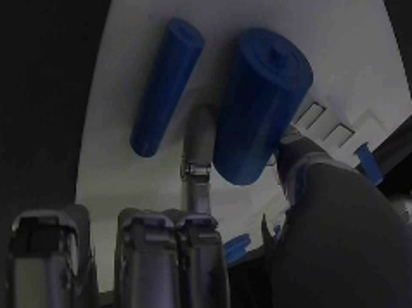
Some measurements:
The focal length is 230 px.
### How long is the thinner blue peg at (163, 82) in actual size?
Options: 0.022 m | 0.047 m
0.047 m

